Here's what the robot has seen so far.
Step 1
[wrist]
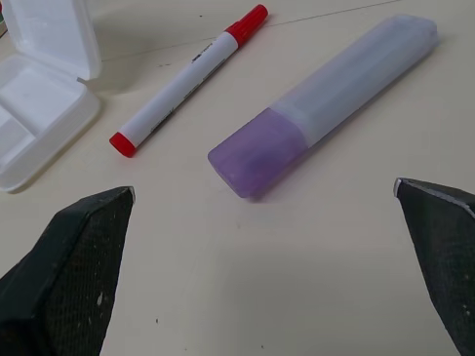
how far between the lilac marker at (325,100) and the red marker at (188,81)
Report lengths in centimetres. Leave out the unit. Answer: 9.6
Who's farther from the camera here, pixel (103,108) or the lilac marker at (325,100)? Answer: pixel (103,108)
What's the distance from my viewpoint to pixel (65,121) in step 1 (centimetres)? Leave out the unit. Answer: 24.6
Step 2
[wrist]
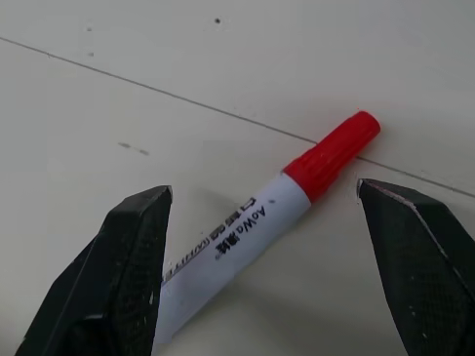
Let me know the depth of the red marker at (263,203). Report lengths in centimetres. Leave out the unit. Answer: 11.6
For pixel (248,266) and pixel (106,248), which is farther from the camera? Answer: pixel (248,266)
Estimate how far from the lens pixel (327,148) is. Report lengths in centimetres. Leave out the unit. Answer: 12.2
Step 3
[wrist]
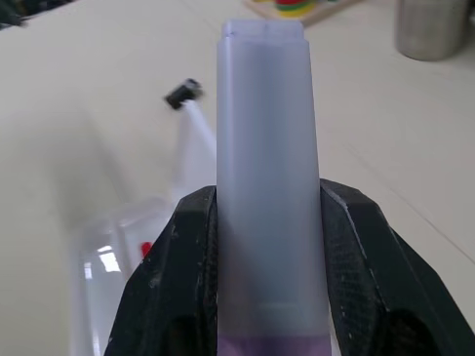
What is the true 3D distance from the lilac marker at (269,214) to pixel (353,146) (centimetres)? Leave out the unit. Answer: 26.8
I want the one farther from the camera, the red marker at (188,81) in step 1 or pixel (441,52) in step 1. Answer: red marker at (188,81) in step 1
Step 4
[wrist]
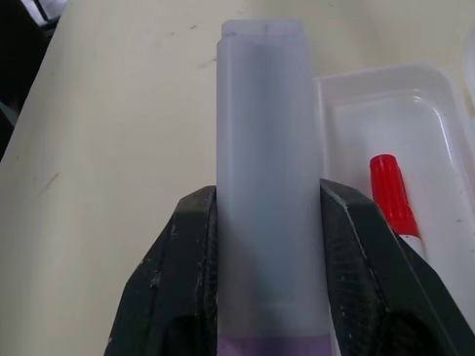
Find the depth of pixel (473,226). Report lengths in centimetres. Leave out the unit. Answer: 13.1
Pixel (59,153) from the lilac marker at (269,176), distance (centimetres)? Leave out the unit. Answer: 17.3
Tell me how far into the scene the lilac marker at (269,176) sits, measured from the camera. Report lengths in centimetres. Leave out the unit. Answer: 8.9
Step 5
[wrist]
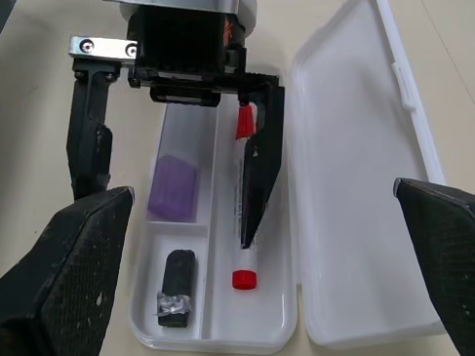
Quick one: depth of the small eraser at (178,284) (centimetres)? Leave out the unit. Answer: 20.8
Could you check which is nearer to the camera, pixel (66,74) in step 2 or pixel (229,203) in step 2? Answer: pixel (229,203) in step 2
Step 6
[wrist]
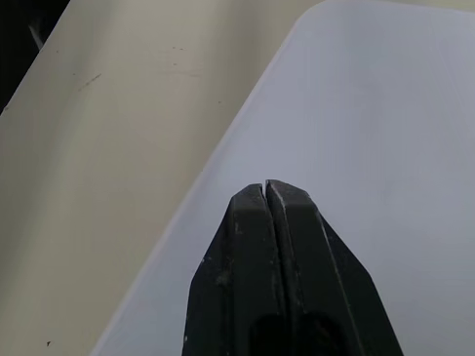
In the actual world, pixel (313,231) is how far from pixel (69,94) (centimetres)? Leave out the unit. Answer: 16.8
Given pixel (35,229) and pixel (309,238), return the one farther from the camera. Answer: pixel (35,229)
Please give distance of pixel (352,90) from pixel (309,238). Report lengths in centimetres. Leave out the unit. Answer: 9.8
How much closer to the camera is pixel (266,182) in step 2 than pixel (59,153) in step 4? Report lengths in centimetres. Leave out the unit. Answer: 8.7
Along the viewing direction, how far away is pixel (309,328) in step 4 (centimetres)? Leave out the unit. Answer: 8.2
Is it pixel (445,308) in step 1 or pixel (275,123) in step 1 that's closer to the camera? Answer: pixel (445,308) in step 1
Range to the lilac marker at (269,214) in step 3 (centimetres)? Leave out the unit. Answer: 8.8
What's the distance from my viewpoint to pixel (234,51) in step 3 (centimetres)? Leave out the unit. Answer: 9.9
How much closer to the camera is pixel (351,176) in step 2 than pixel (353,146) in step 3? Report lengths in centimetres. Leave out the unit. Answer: 20.5
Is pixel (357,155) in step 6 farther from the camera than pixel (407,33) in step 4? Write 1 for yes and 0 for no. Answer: 0
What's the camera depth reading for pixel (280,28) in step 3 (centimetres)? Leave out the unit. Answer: 10.2
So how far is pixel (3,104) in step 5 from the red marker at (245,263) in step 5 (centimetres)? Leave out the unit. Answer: 22.2
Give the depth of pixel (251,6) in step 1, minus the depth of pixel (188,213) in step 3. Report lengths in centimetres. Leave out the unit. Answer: 20.2
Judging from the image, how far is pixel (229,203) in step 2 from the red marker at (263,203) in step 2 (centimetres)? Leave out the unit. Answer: 1.9
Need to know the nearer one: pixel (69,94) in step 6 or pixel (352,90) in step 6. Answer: pixel (352,90) in step 6
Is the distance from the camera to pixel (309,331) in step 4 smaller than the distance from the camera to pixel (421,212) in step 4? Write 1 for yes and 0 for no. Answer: 1
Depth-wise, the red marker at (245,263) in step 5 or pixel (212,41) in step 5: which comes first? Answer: pixel (212,41) in step 5
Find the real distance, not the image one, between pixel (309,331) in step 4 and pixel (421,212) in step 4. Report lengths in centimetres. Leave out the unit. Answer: 7.9
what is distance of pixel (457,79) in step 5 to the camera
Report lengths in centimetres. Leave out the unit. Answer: 32.3
